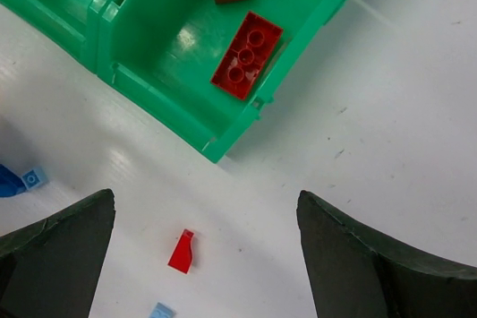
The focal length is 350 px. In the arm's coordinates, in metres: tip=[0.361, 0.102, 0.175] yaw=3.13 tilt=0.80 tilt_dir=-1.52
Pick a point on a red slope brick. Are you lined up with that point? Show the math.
Red slope brick: at (182, 251)
Spot straight below the gripper: (225, 161)
Gap right in the image ≈ -0.038 m
Gap up in the image ≈ -0.077 m
Image right, in the arm's axes = (cos(yaw), sin(yaw)) = (cos(3.13), sin(3.13)) = (-1.000, 0.012)
Image up, in the arm's axes = (-sin(yaw), cos(yaw)) = (-0.012, -1.000)
Move = gap right · image right + gap up · image up = -0.038 · (-1.000, 0.012) + (-0.077) · (-0.012, -1.000) = (0.039, 0.077) m
Target = tip + move = (0.361, 0.102) + (0.039, 0.077) = (0.400, 0.179) m
Distance to move = √(0.039² + 0.077²) = 0.086 m
Lined up (within 0.02 m)? 0.086 ≥ 0.02, so no
